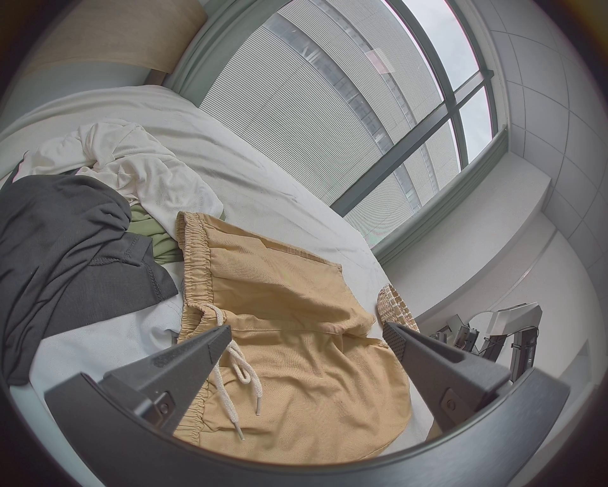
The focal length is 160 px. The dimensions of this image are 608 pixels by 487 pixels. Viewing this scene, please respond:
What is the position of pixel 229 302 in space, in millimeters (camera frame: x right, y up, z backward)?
(-85, -67, -172)

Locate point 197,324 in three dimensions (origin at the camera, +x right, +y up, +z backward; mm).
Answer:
(-110, -83, -141)

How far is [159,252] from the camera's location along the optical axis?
165mm

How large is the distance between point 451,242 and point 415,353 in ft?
7.363

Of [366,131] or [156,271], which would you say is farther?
[366,131]

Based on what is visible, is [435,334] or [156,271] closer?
[156,271]

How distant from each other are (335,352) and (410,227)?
177.1cm

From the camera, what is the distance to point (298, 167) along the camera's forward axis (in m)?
1.164

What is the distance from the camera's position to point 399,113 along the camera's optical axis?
0.999 metres

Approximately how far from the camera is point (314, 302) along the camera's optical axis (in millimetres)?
232

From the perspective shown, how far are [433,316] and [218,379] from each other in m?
2.643

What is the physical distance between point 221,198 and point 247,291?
0.244 m

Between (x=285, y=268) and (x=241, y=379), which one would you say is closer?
(x=241, y=379)

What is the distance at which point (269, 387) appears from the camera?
0.155 m

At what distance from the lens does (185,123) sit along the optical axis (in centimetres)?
41.6

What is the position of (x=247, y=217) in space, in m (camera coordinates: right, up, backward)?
(-0.127, 0.059, -0.364)

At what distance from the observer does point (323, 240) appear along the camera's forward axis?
0.626m

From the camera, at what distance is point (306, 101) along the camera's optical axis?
865 mm

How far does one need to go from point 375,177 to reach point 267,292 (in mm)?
1406

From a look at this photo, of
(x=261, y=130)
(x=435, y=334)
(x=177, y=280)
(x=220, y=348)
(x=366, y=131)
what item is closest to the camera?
(x=220, y=348)

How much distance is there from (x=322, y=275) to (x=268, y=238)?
0.183 m

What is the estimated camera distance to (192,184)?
0.785 ft

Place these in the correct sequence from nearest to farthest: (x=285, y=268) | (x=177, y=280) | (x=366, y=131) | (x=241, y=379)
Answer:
(x=241, y=379), (x=177, y=280), (x=285, y=268), (x=366, y=131)
